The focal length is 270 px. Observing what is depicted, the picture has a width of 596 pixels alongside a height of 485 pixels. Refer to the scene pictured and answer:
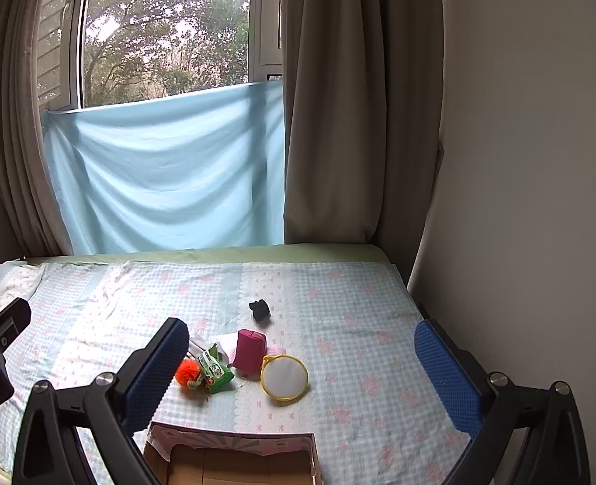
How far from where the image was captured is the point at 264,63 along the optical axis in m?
0.890

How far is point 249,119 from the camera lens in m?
0.998

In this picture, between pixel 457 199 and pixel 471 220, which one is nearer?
pixel 471 220

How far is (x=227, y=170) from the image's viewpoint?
1099 mm

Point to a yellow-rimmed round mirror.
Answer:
[284, 378]

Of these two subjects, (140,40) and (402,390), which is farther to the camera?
(140,40)

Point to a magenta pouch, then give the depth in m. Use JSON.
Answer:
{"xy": [249, 350], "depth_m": 0.585}

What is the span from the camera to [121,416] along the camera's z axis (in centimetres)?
5.5

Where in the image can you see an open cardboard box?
[233,473]

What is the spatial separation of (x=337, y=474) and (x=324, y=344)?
0.348 meters

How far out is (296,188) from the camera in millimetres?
963

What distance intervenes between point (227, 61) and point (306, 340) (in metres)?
1.065

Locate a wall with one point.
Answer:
[539, 164]

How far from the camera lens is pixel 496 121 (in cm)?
53.8

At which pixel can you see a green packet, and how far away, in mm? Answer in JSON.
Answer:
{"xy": [215, 369], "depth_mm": 559}

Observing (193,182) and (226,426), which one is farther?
(193,182)

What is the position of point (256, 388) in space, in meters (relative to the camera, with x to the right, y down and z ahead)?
(-0.099, 0.342, 0.561)

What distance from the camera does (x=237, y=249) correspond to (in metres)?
1.019

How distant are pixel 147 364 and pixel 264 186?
113.1cm

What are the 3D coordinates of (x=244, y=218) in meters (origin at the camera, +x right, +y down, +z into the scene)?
(-0.248, -0.110, 1.229)

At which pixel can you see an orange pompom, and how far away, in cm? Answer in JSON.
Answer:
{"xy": [187, 374], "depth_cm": 52.5}

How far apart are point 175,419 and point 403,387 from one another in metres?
0.542

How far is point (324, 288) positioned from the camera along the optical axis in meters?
0.847
